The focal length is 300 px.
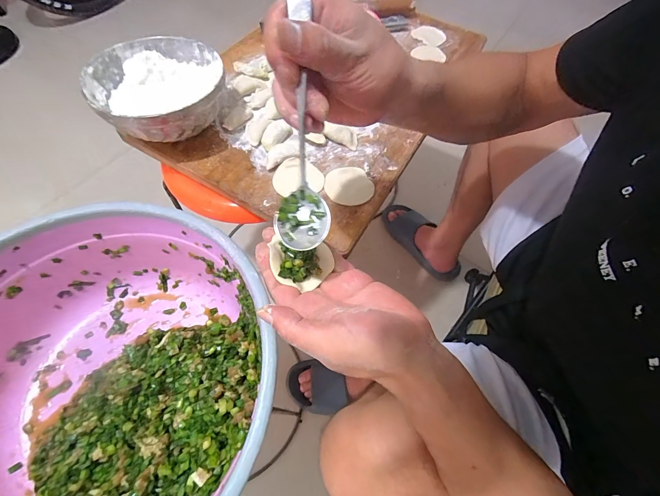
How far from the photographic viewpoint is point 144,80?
433mm

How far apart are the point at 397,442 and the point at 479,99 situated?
0.335 meters

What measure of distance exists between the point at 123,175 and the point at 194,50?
866 millimetres

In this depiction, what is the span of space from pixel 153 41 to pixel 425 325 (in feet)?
1.711

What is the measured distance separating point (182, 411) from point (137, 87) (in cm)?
42.9

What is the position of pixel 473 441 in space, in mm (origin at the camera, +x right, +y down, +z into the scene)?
(100, 135, 211)

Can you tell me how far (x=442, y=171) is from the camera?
3.284ft

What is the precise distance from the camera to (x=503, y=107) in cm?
33.5

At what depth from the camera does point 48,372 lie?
1.004 feet

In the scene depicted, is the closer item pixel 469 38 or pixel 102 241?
pixel 102 241

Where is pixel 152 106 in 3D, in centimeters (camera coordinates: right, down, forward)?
(-24.4, -19.3, 41.5)

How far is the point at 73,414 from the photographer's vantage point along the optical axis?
0.910 ft

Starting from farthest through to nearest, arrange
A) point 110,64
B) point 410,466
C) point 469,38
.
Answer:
point 469,38
point 110,64
point 410,466

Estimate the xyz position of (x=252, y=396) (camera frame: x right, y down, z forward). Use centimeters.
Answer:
(-6.2, 11.9, 24.3)

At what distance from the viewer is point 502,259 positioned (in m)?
0.547

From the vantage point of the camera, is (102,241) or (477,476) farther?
(102,241)

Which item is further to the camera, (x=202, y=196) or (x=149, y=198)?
(x=149, y=198)

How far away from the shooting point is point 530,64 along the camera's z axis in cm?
33.3

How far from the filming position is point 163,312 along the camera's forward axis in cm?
34.1

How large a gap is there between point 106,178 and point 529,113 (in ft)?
4.135

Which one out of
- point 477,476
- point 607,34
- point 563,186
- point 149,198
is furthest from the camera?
point 149,198

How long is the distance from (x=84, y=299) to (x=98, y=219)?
10.8 centimetres

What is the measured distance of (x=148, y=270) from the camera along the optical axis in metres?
0.345
